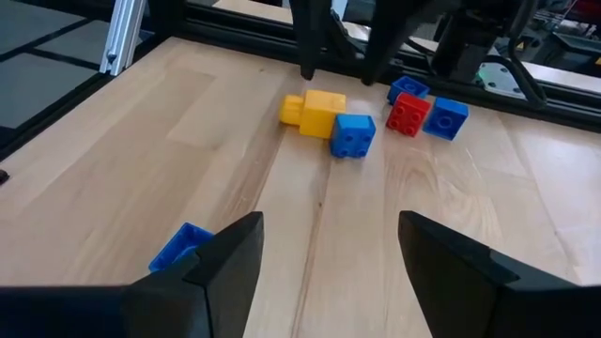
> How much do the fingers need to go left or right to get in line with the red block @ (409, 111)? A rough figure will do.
Right by 9 centimeters.
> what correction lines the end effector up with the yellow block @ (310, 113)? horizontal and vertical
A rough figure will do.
Left by 0 centimeters and up by 1 centimeter.
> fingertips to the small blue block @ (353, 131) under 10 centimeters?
No.
